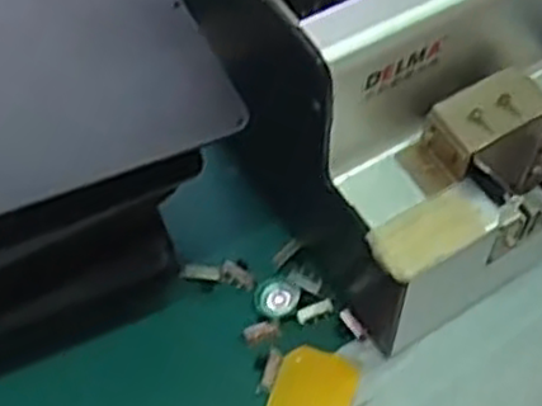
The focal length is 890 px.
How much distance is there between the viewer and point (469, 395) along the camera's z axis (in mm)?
382

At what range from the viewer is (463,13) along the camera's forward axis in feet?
1.048

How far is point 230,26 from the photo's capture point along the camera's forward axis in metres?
0.405

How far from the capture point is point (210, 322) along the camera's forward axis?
0.409m

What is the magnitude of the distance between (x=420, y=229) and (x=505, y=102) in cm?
6.1

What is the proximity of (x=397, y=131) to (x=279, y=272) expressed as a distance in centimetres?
9.4

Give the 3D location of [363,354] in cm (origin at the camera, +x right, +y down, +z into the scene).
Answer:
(4.1, 6.6, 39.3)

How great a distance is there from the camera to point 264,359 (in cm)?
39.7

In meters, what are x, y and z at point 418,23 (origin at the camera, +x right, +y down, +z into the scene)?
(0.052, -0.064, 0.310)

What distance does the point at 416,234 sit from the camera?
1.104 ft

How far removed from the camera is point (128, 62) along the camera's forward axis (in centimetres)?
36.1

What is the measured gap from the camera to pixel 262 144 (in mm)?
443

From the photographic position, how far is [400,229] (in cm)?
33.7

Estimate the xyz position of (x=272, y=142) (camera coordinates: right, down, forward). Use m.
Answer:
(0.001, -0.030, 0.442)
